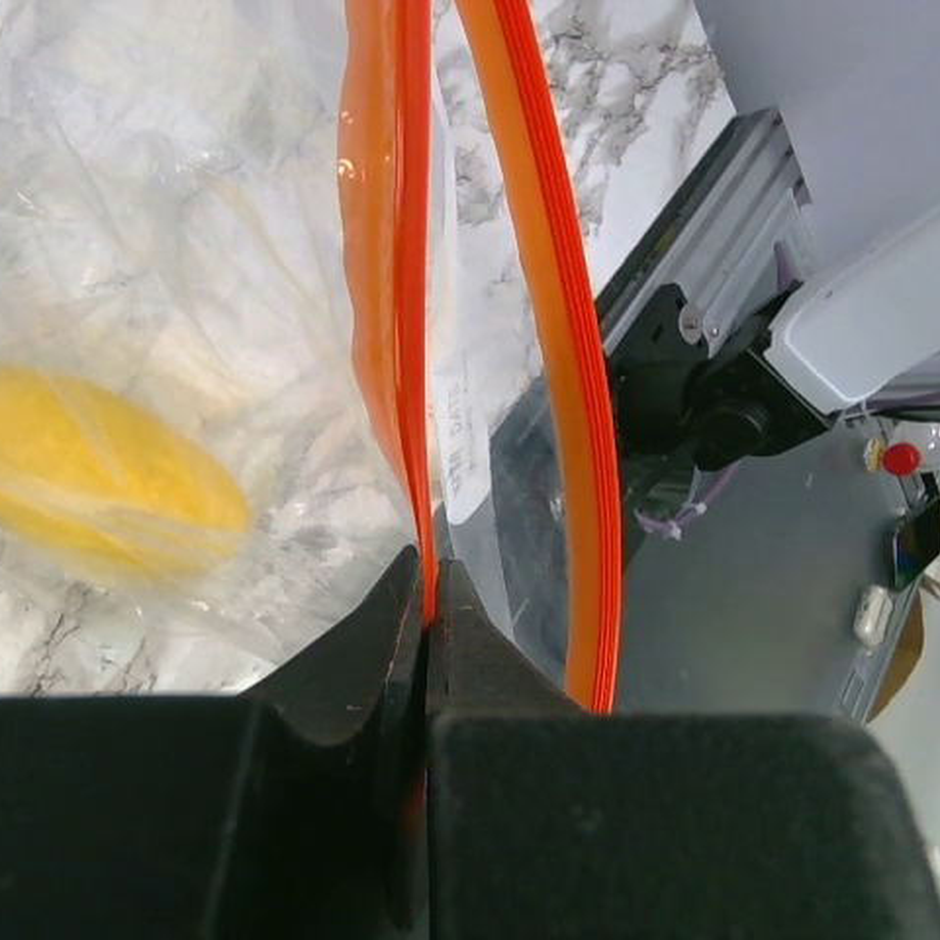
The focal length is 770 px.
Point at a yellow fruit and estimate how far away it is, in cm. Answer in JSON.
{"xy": [61, 461], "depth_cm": 28.6}
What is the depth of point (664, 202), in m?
0.549
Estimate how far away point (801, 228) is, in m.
0.679
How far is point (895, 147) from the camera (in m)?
0.599
